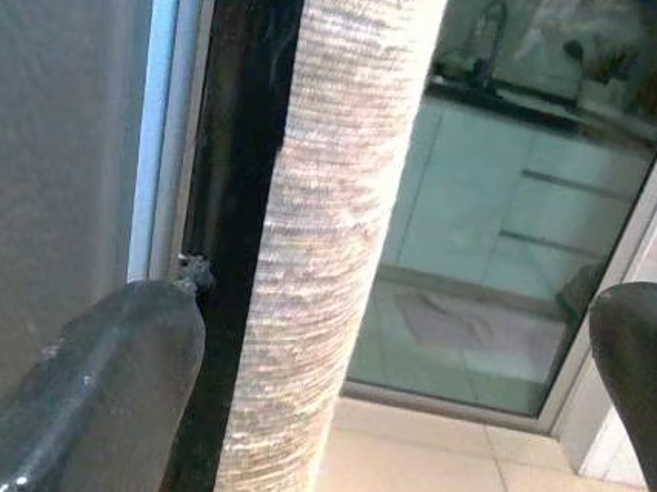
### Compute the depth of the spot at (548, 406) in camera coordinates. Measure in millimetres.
1308 mm

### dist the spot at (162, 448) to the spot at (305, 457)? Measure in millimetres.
43 mm

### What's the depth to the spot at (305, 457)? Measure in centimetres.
12.6 cm

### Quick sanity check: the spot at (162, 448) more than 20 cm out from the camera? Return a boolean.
False

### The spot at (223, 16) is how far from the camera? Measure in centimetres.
8.9 cm

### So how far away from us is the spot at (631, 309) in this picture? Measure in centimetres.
8.7 cm

